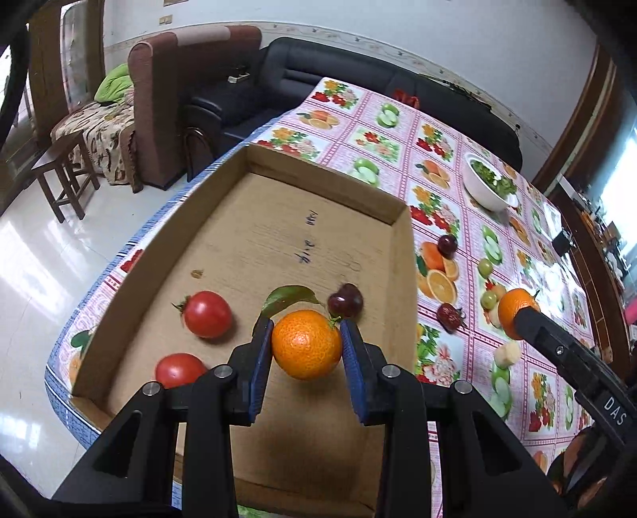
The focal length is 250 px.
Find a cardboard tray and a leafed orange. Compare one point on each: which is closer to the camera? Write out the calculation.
Cardboard tray: pixel (308, 459), depth ≈ 12.7 cm
Leafed orange: pixel (306, 346), depth ≈ 10.1 cm
Depths: 10.1 < 12.7
Closer: leafed orange
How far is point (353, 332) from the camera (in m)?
0.106
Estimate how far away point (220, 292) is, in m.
0.187
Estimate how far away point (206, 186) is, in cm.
21.2
